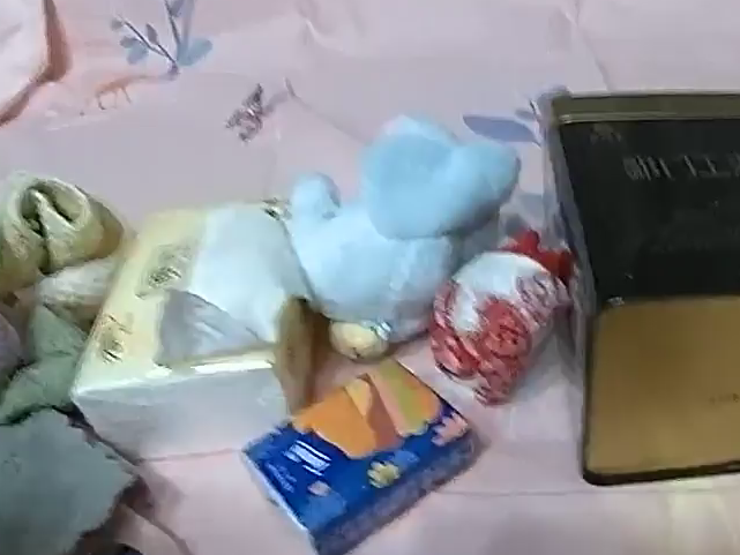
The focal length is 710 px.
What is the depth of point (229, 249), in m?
0.280
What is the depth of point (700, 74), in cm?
48.8
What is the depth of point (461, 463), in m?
0.258
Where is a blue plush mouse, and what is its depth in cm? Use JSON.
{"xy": [380, 256], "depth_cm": 26.8}
